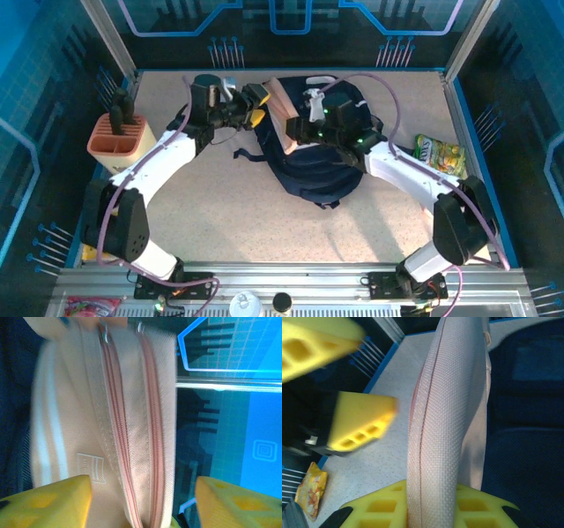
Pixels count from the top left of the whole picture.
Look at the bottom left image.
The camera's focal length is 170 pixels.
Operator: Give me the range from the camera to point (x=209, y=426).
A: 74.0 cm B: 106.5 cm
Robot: A
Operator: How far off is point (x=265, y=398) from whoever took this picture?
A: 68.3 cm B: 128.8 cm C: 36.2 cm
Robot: A
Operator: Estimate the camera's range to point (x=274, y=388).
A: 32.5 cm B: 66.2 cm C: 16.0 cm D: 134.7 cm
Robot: B
